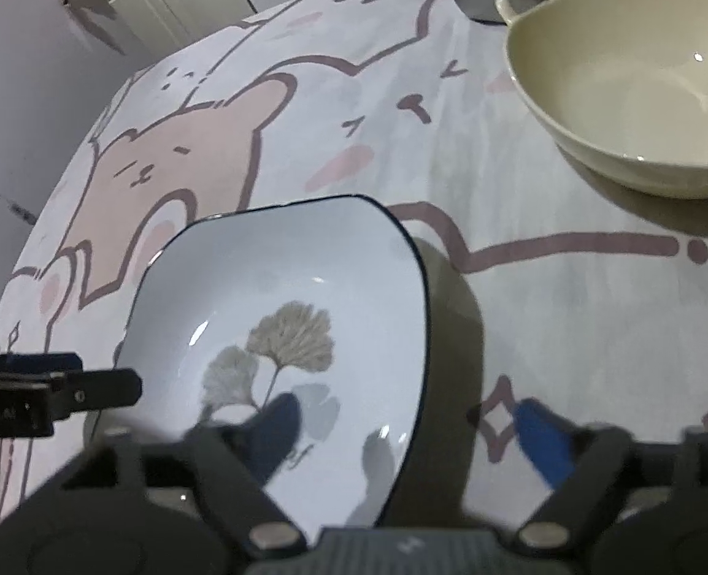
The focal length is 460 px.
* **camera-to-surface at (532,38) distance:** 23 cm
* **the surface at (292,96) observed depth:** 40 cm
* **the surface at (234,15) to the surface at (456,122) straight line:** 240 cm
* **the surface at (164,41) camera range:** 231 cm
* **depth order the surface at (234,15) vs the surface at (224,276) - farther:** The surface at (234,15)
